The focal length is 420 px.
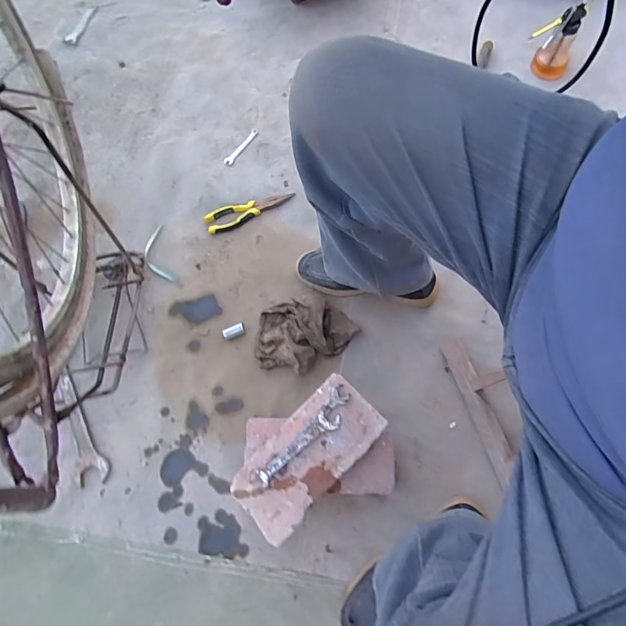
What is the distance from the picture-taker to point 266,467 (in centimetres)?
60.8

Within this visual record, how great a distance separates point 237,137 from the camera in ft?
3.065

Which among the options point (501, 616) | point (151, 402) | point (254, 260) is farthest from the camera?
point (254, 260)

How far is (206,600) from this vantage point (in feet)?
2.178

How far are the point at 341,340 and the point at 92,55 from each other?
0.935m

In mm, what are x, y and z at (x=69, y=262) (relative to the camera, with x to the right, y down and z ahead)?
(-396, -84, 701)

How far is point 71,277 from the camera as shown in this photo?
2.200 ft

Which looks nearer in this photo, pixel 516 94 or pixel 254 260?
pixel 516 94

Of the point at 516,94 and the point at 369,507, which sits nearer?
the point at 516,94

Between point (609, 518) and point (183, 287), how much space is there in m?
0.731

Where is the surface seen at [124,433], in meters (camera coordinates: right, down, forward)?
(-0.324, 0.207, 0.748)

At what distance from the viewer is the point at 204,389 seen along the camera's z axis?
763mm

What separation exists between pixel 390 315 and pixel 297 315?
0.176 metres

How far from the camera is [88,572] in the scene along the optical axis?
0.679 meters

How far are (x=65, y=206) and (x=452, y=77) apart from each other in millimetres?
661

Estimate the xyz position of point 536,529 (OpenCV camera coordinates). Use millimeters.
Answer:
(166, 160, 309)

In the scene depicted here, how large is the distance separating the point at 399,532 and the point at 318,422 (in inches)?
9.51

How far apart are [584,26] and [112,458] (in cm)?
128.8

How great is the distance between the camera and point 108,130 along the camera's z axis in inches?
37.52

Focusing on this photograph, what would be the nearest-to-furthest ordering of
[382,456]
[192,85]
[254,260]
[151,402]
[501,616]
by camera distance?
[501,616] → [382,456] → [151,402] → [254,260] → [192,85]

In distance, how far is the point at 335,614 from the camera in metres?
0.645

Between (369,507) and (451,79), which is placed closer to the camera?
(451,79)

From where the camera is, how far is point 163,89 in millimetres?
1013
